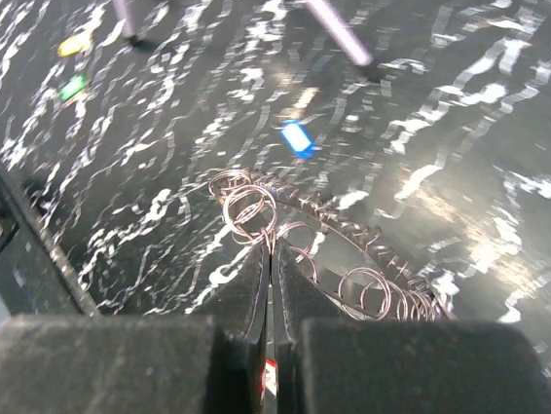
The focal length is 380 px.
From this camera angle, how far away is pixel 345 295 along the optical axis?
1.289 ft

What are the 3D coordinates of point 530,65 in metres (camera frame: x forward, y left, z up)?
(0.339, -0.230, 0.127)

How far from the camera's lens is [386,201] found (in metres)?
0.38

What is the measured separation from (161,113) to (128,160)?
80 mm

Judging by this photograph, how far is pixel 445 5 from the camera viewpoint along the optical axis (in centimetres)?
37.1

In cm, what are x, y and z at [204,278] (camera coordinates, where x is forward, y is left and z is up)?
(46.6, 8.6, -8.6)

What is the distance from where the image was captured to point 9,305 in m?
0.62

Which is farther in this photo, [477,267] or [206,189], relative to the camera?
[206,189]

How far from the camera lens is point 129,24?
0.49 metres

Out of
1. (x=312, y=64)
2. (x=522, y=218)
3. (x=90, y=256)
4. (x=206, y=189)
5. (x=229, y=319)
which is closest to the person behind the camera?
(x=229, y=319)

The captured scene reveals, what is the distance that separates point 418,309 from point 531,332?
0.305 ft

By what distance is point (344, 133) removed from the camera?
405 mm

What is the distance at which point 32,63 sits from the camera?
0.63 metres

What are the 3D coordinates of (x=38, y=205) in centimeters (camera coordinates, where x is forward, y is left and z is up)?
(60.2, 37.7, 0.3)

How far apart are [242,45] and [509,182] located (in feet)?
1.08

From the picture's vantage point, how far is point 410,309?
1.199 feet

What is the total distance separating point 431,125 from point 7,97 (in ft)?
2.26

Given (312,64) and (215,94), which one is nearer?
(312,64)

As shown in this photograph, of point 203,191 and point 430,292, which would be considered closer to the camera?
point 430,292

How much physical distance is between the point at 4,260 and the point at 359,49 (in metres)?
0.64

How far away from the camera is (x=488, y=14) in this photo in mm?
355

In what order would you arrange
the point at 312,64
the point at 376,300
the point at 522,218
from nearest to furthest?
the point at 522,218
the point at 376,300
the point at 312,64

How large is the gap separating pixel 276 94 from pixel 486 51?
0.708ft
